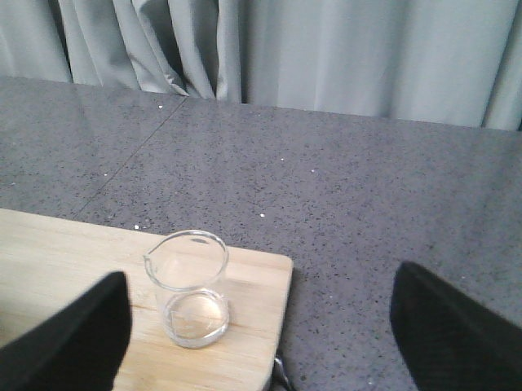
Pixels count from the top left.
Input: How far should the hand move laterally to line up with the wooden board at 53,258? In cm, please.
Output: Best guess: 16.4 centimeters to the left.
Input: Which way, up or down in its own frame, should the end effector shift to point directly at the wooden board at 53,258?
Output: It's down in the gripper's frame.
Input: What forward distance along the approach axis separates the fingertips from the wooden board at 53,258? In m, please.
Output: About 0.181 meters.
